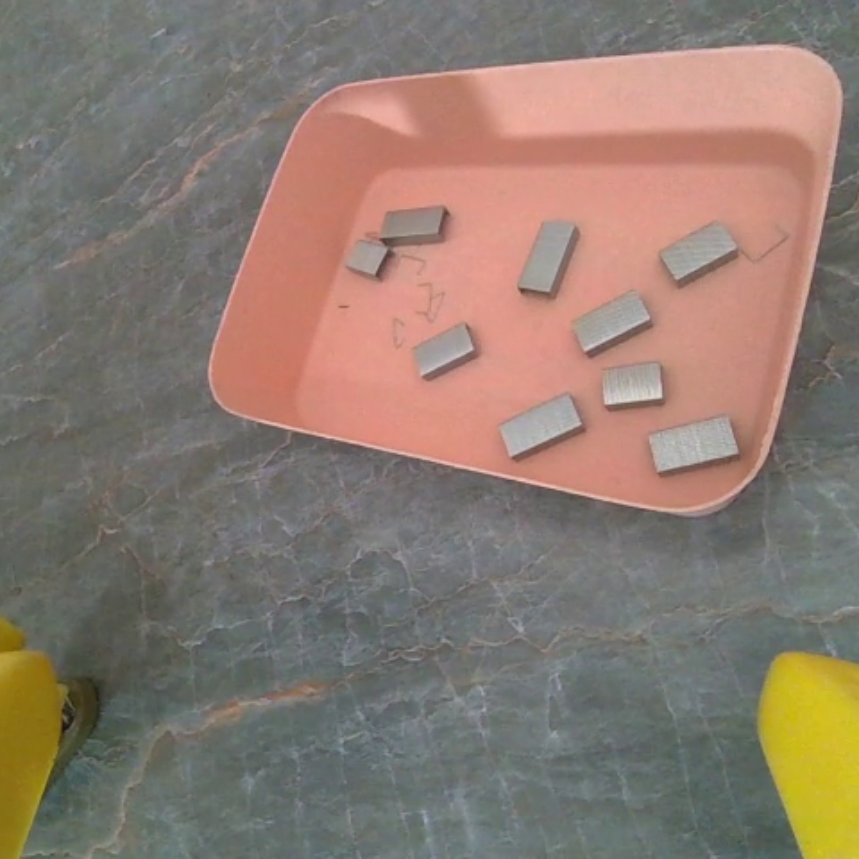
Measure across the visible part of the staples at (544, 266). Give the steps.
Actual span: about 2.7 cm
Opposite edges: (534, 293), (562, 223)
Span in the image = sqrt((562 - 534)^2 + (293 - 223)^2) = 75 px
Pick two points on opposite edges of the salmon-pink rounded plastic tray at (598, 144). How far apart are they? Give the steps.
Actual span: about 13.2 cm
Opposite edges: (477, 471), (568, 62)
Span in the image = sqrt((568 - 477)^2 + (471 - 62)^2) = 419 px
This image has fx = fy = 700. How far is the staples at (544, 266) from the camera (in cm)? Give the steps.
Distance from the camera = focal length * actual span / span in the image = 700 * 2.7 / 75 = 25.2 cm
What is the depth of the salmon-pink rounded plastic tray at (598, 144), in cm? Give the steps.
Distance from the camera = focal length * actual span / span in the image = 700 * 13.2 / 419 = 22.1 cm
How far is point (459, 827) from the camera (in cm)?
20.7
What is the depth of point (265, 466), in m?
0.28
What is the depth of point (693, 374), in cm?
21.2
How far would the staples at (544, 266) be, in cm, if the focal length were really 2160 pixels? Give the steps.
Distance from the camera = focal length * actual span / span in the image = 2160 * 2.7 / 75 = 77.8 cm
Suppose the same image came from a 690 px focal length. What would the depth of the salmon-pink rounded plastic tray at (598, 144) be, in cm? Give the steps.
Distance from the camera = focal length * actual span / span in the image = 690 * 13.2 / 419 = 21.7 cm
